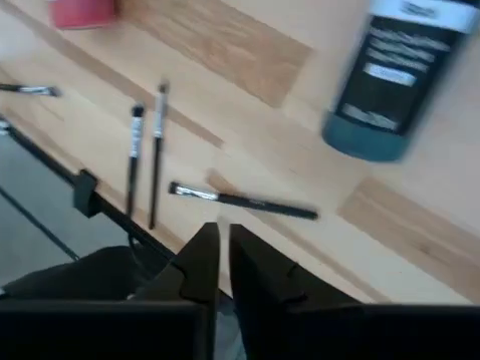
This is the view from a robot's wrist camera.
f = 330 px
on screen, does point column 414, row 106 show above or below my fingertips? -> above
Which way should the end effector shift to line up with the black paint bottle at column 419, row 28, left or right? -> right
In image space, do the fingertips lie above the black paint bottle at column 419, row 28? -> no
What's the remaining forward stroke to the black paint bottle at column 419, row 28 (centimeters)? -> 6.2 centimeters
